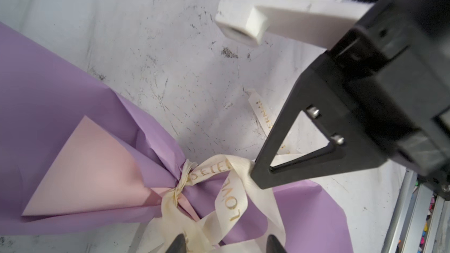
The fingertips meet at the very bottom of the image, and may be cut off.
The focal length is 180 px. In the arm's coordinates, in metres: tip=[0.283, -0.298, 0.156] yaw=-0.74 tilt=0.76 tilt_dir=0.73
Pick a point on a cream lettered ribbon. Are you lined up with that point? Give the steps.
Cream lettered ribbon: at (234, 196)
Spot straight below the gripper: (221, 235)
Offset right in the picture ≈ 0.009 m
Offset up in the picture ≈ 0.024 m
Picture right, in the arm's axes = (cos(yaw), sin(yaw)) = (cos(-0.74), sin(-0.74)) = (0.738, -0.674)
Picture up, in the arm's axes = (-sin(yaw), cos(yaw)) = (0.674, 0.738)
Move = offset right × picture right + offset up × picture up = 0.009 × (0.738, -0.674) + 0.024 × (0.674, 0.738) = (0.023, 0.012) m
Target = tip + move = (0.283, -0.298) + (0.023, 0.012) = (0.306, -0.286) m
Distance to move = √(0.023² + 0.012²) = 0.026 m
Lined up (within 0.02 m)? 0.026 ≥ 0.02, so no
